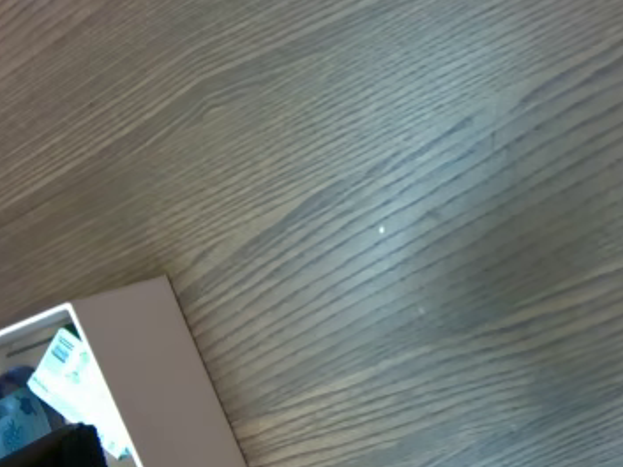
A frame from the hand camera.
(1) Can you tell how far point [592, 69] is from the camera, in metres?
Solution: 0.327 m
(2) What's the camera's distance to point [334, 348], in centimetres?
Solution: 38.4 cm
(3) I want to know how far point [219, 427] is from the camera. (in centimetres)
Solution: 39.4 cm
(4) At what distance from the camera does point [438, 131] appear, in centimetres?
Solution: 35.5 cm
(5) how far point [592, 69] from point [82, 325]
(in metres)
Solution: 0.323 m
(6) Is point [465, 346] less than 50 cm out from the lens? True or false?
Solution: true
